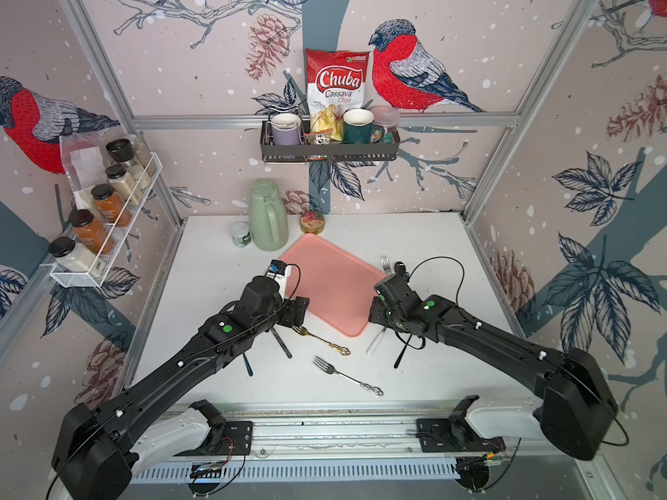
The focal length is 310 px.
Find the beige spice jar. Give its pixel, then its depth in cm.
(121, 181), 77.0 cm
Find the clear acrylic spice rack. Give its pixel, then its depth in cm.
(108, 181), 76.9 cm
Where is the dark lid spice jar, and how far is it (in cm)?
(121, 150), 79.7 cm
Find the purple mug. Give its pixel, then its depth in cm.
(285, 127), 80.2 cm
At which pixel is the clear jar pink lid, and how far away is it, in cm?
(386, 119), 85.8 cm
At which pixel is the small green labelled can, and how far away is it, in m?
(241, 236), 1.107 m
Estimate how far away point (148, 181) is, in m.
0.875
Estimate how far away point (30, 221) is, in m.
0.619
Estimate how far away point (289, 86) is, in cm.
91.2
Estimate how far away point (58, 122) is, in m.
0.704
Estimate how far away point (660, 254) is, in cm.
63.9
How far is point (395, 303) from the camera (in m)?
0.661
